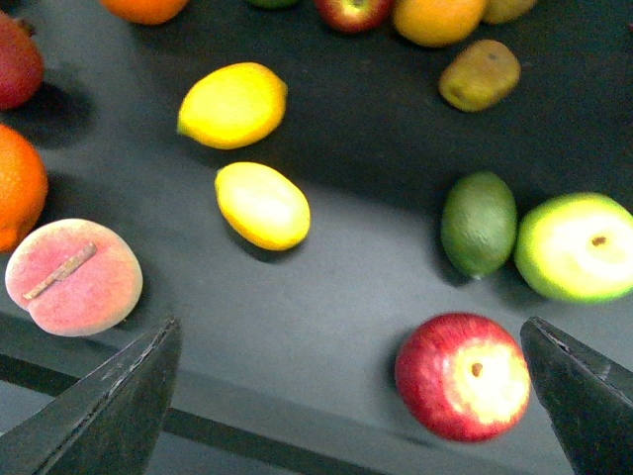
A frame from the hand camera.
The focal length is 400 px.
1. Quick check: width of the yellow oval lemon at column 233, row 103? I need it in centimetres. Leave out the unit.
7.4
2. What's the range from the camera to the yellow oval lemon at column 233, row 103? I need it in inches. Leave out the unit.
12.1
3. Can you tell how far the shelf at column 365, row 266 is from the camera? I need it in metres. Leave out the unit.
0.325
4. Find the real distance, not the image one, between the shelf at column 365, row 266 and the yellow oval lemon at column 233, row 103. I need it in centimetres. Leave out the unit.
16.7
